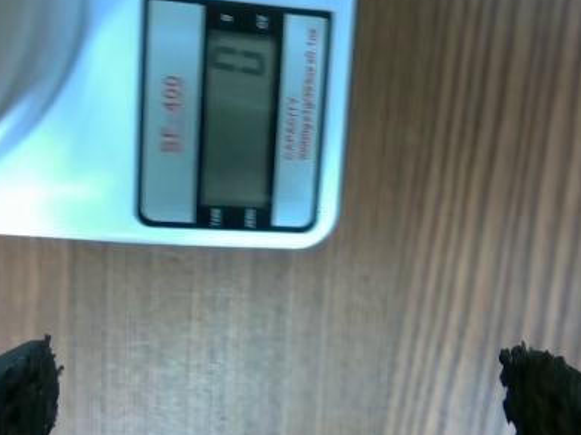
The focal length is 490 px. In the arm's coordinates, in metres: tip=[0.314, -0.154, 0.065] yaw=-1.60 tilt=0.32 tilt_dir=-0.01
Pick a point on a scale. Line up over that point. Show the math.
Scale: pixel (181, 152)
Spot straight below the gripper: (291, 265)
Error right in the image ≈ -0.033 m
Error up in the image ≈ 0.040 m
Image right, in the arm's axes = (cos(yaw), sin(yaw)) = (cos(-1.60), sin(-1.60)) = (-0.029, -1.000)
Image up, in the arm's axes = (-sin(yaw), cos(yaw)) = (1.000, -0.029)
Move = error right * image right + error up * image up = -0.033 * (-0.029, -1.000) + 0.040 * (1.000, -0.029) = (0.041, 0.032) m
New position = tip + move = (0.314, -0.154) + (0.041, 0.032) = (0.355, -0.122) m
Distance to move = sqrt(0.041^2 + 0.032^2) = 0.052 m
Already lined up (within 0.02 m)? 0.052 >= 0.02, so no
